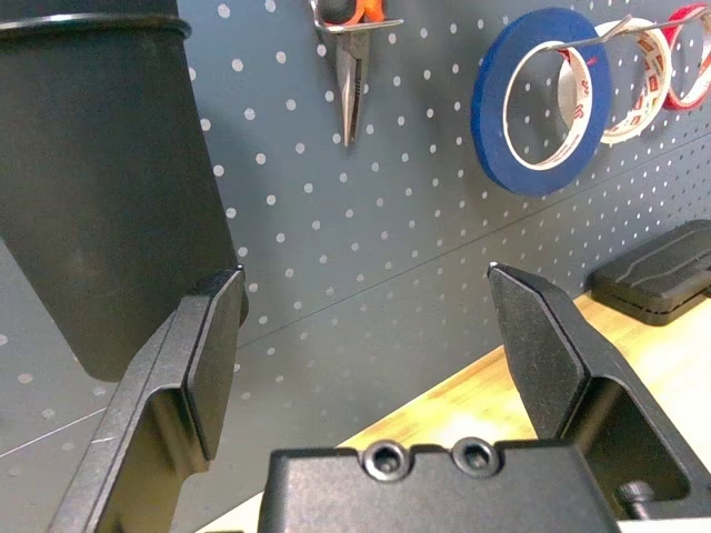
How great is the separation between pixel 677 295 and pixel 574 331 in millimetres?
413

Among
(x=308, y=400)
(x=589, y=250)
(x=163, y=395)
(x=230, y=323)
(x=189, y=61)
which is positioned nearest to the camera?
(x=163, y=395)

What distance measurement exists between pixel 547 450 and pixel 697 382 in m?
0.396

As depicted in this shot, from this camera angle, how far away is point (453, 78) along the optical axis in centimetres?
26.9

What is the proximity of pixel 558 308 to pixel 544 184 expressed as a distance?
268 mm

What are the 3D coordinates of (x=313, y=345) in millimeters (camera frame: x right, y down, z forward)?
(-25, 51, 289)

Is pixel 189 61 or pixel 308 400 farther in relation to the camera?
pixel 308 400

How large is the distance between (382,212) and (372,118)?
59 mm

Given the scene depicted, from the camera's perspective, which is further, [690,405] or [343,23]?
[690,405]

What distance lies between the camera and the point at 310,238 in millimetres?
258

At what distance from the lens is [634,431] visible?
7.4cm

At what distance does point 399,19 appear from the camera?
23.6cm

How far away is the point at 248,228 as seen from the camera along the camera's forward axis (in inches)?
9.27

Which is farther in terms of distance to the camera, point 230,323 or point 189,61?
point 189,61

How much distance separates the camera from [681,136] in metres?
0.439

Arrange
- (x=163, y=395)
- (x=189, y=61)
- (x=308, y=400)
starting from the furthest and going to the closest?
(x=308, y=400)
(x=189, y=61)
(x=163, y=395)

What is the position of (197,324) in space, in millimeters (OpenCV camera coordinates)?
(-34, 12, 94)

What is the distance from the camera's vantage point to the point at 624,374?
7.9 cm

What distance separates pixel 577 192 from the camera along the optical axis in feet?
1.256

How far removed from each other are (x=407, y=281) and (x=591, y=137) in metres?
0.190

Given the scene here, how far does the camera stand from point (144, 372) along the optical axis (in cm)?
8.2

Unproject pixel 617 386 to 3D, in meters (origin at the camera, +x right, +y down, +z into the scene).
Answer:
(0.048, 0.021, 0.078)

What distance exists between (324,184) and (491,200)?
144mm
